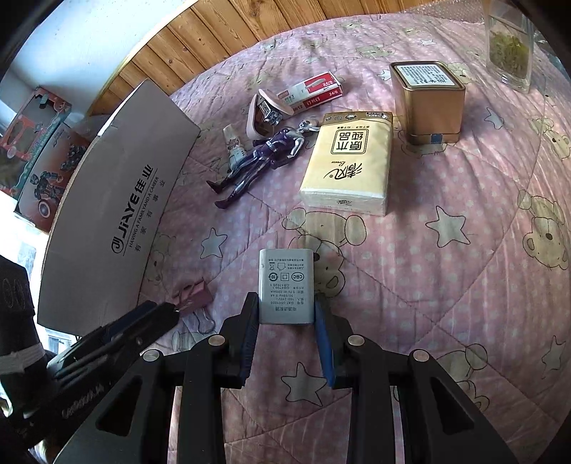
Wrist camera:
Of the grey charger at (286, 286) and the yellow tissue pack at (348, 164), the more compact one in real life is the grey charger.
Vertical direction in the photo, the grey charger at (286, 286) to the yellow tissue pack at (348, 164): up.
